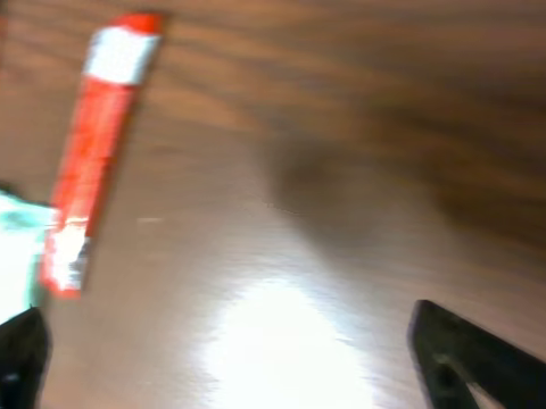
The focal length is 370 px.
Q1. Relative to my gripper, is the long red foil packet at (124, 43) on the left or the right?
A: right
B: left
A1. B

Q2. Along the tool's up/down axis, how far is the long red foil packet at (124, 43) from the gripper's pointing line?
A: down by 7 cm
B: up by 7 cm
A2. B

Q3. In the direction the gripper is pointing, how far off is the long red foil packet at (124, 43)?
A: 12 cm
B: 9 cm
A3. A

